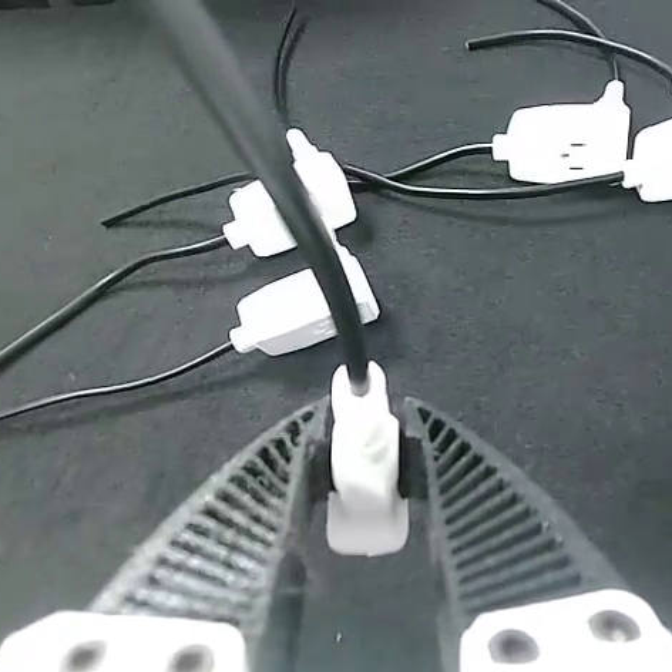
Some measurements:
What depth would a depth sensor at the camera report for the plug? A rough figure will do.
121 millimeters

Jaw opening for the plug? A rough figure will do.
13 millimeters

